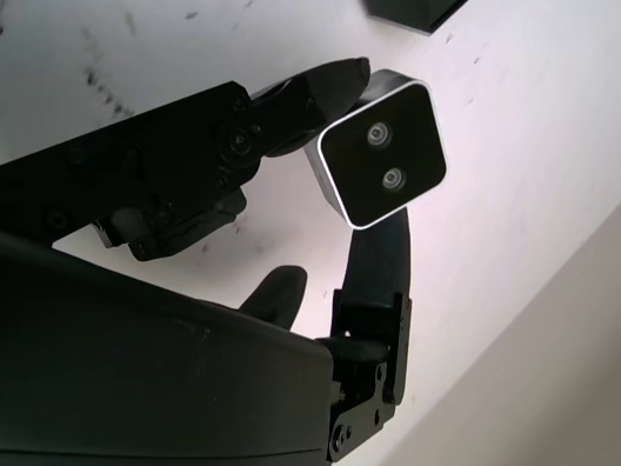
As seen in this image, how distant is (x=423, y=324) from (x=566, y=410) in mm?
372

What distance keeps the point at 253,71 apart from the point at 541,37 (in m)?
0.213

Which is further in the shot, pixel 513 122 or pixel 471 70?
pixel 513 122

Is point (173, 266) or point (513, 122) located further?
point (513, 122)

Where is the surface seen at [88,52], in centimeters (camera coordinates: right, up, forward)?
(-7.3, 5.9, 14.8)

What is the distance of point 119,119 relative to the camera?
0.166m

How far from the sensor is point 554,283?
0.695 m

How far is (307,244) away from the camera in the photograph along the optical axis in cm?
27.9

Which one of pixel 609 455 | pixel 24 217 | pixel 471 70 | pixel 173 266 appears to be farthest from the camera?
pixel 609 455

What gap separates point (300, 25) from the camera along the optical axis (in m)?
0.190

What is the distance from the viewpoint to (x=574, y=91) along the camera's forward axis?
0.374m

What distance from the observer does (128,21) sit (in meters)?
0.151

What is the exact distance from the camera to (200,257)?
23.1 centimetres

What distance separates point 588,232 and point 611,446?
0.312m

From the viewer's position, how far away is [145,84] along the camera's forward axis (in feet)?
0.542

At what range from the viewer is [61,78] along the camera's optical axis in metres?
0.147

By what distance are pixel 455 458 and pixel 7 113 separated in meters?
0.765

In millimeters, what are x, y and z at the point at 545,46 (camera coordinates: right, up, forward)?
(156, 124, 309)

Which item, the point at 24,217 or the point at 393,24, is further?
the point at 393,24

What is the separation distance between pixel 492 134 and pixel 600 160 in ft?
0.837

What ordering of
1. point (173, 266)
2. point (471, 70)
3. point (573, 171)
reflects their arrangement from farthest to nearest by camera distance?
point (573, 171) → point (471, 70) → point (173, 266)

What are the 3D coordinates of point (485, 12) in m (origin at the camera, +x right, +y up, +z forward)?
(0.095, 0.120, 0.253)

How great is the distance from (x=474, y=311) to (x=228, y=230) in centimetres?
40.7
